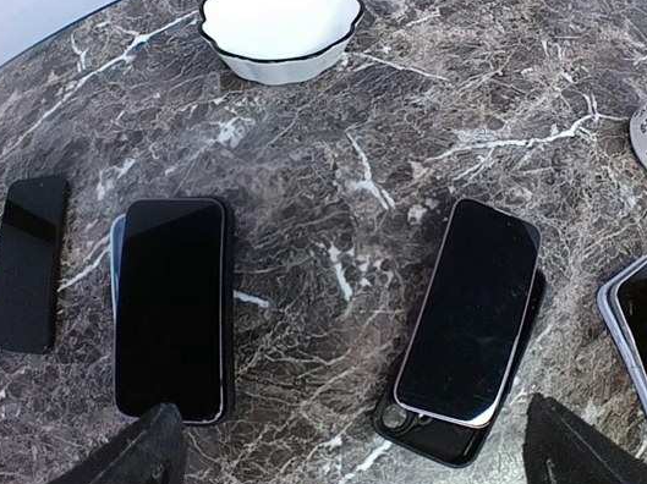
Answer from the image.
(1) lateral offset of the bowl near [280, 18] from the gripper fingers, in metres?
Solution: Something like 0.065 metres to the left.
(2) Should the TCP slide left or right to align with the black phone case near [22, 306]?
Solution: For the black phone case near [22, 306], it's left.
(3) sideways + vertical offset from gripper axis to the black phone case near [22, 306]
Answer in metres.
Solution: It's 0.256 metres to the left and 0.086 metres down in the gripper's frame.
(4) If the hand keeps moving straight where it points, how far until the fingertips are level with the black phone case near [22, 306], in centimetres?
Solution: 13.8 centimetres along the approach axis.
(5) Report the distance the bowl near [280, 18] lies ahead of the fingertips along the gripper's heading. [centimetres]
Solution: I'd say 33.8 centimetres.
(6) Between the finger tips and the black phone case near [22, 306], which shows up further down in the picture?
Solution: In the picture, the finger tips appear further down.
